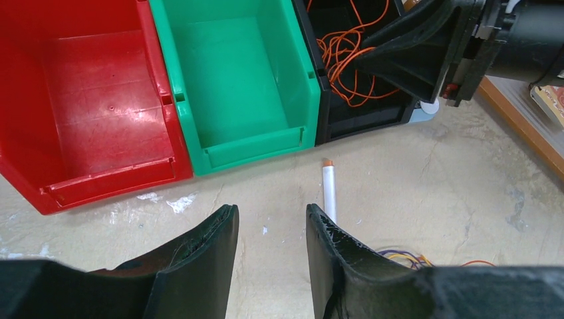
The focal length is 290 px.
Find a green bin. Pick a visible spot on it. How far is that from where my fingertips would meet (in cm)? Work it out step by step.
Where the fingertips would meet: pixel (271, 210), depth ≈ 14.8 cm
Green bin: pixel (233, 80), depth ≈ 31.3 cm
Ahead = object depth - fingertip depth = 31.3 - 14.8 = 16.5 cm
Right of the fingertips ≈ -5.1 cm
Down from the fingertips ≈ -11.5 cm
Distance = √(ahead² + right² + down²) = √(16.5² + (-5.1)² + (-11.5)²) = 20.7 cm
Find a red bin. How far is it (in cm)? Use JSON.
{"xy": [100, 100], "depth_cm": 27.6}
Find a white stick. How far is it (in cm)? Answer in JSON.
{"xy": [329, 189], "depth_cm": 31.4}
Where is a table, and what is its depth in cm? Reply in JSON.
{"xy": [465, 186], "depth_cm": 37.0}
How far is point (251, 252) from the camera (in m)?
0.289
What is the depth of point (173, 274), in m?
0.062
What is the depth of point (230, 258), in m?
0.125
